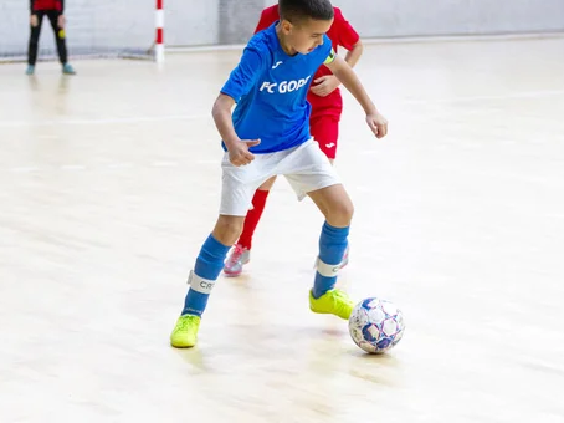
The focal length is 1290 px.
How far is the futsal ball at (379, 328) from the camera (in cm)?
482.4
